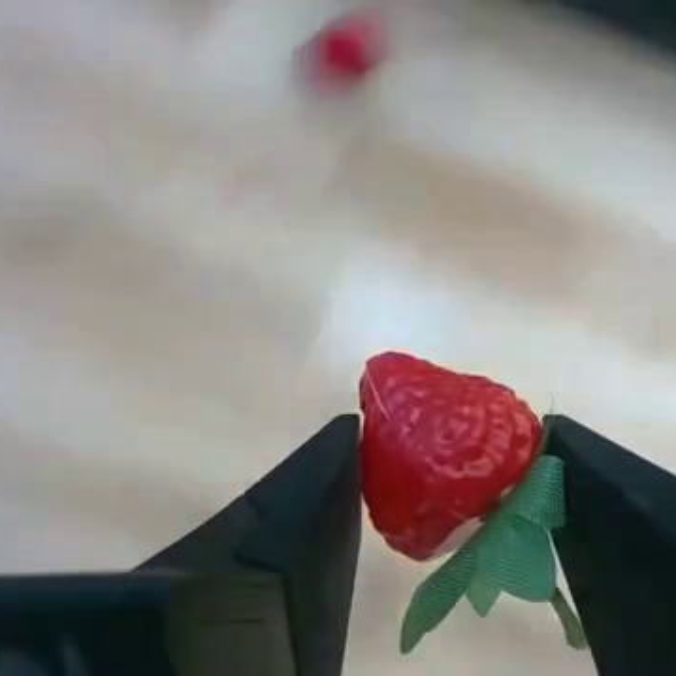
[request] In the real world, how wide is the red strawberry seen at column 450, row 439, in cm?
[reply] 2.4
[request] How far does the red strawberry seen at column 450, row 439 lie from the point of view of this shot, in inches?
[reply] 3.5
